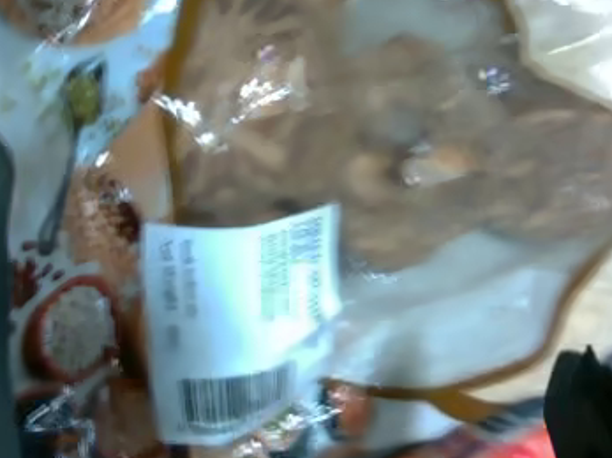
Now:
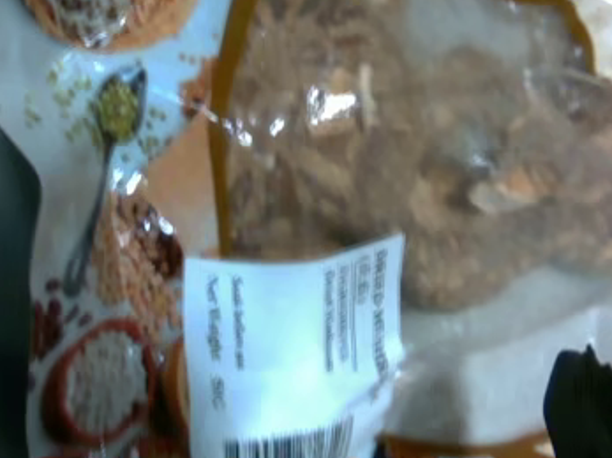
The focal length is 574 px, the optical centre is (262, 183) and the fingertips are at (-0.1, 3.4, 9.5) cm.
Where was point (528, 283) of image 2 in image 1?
[459, 247]
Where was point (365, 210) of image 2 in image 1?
[299, 183]
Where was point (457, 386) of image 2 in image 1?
[396, 336]
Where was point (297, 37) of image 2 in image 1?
[238, 32]
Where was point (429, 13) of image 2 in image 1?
[369, 1]
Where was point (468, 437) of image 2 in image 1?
[406, 382]
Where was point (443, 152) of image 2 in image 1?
[377, 131]
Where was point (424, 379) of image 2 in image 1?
[365, 330]
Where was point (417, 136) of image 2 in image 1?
[348, 118]
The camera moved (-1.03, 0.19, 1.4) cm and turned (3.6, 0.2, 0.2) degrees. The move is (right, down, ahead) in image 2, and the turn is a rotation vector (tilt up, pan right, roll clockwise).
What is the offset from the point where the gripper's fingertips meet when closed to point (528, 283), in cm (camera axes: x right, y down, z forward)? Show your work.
Same point in image 1: (459, 247)
Lens distortion: small
Without the rotation = (459, 247) rotated by (-3.6, -0.2, -0.2) degrees = (459, 283)
Disparity in x = 459 - 528 = -69 px
Pixels from centre = 459 - 262 = 197 px
Depth = (focal length * move right - pixels from centre * move ahead) / disparity = (574 * (-1.03) - 197 * 1.4) / (-69) = (-591.22 - 275.8) / (-69) = -867.02 / (-69) = 12.6 cm
Right of the camera = (x - centre x) * depth / focal length = (528 - 262) * 12.6 / 574 = 5.8 cm
Down from the camera = (y - centre y) * depth / focal length = (283 - 183) * 12.6 / 574 = 2.2 cm
Offset = (right, down, depth) - fingertips = (5.8, 2.2, 12.6) - (-0.1, 3.4, 9.5) = (5.9, -1.2, 3.1) cm
If I closed now, would that point be between the fingertips? no
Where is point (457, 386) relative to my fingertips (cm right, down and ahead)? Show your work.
Same point in image 1: (396, 336)
Lens distortion: small
Without the rotation = (396, 336) rotated by (-3.6, -0.2, -0.2) degrees = (397, 375)
Disparity in x = 397 - 457 = -60 px
Pixels from centre = 397 - 262 = 135 px
Depth = (focal length * move right - pixels from centre * move ahead) / disparity = (574 * (-1.03) - 135 * 1.4) / (-60) = (-591.22 - 189) / (-60) = -780.22 / (-60) = 13.0 cm
Right of the camera = (x - centre x) * depth / focal length = (457 - 262) * 13.0 / 574 = 4.4 cm
Down from the camera = (y - centre y) * depth / focal length = (386 - 183) * 13.0 / 574 = 4.6 cm
Offset = (right, down, depth) - fingertips = (4.4, 4.6, 13.0) - (-0.1, 3.4, 9.5) = (4.5, 1.2, 3.5) cm
If I closed now, would that point be between the fingertips? no
